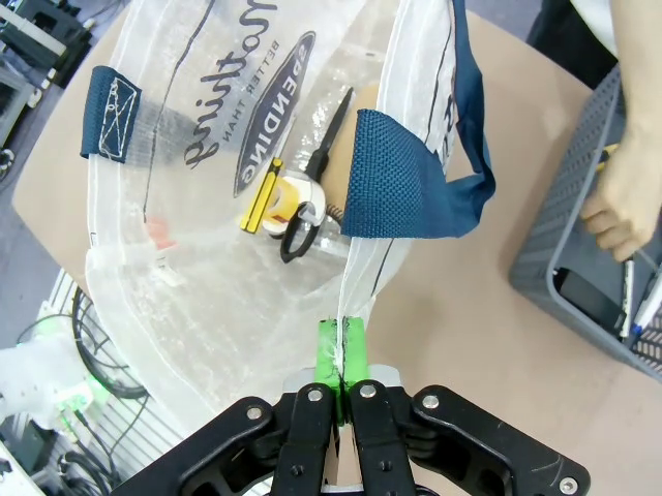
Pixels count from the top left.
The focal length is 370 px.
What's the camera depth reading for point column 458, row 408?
9.1 centimetres.

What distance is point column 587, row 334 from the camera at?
31.9 centimetres.

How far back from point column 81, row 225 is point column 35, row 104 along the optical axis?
106.9 centimetres.

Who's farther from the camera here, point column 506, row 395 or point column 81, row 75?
Point column 81, row 75.

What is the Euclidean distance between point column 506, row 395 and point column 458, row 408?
34.8 centimetres.

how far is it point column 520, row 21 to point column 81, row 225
171.4 centimetres.

